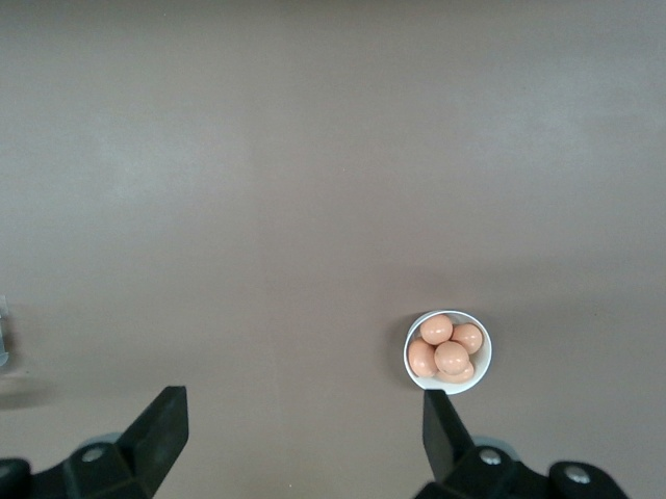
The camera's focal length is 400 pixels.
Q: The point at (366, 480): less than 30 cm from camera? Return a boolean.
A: False
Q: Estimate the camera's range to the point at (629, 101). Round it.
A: Approximately 54 cm
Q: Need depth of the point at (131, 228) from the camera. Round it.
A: Approximately 56 cm
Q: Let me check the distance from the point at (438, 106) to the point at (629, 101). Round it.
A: Approximately 26 cm
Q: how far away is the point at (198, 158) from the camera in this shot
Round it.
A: Approximately 55 cm
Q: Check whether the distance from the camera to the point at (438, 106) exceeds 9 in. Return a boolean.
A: True
